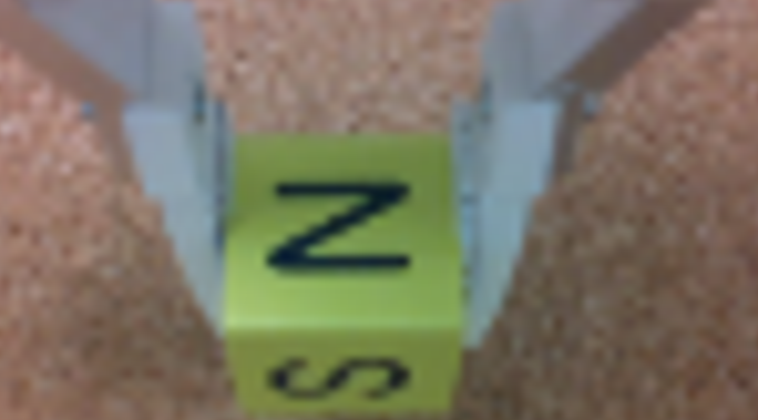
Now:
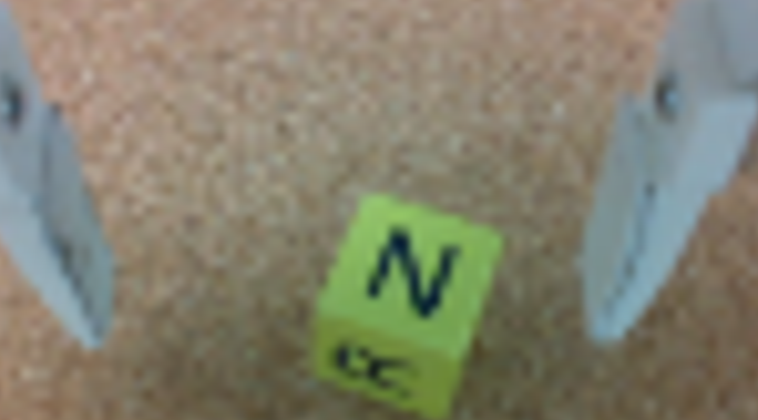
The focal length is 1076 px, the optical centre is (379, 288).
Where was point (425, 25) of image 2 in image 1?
out of view
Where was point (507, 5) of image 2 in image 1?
out of view
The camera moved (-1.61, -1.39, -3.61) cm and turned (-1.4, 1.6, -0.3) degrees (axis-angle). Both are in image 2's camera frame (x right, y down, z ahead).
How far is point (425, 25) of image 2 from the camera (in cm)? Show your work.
Same point in image 1: out of view, so can't triangulate
Depth by eye ≈ 32.2 cm
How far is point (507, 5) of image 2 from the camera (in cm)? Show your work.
Same point in image 1: out of view, so can't triangulate
Depth by eye ≈ 32.7 cm
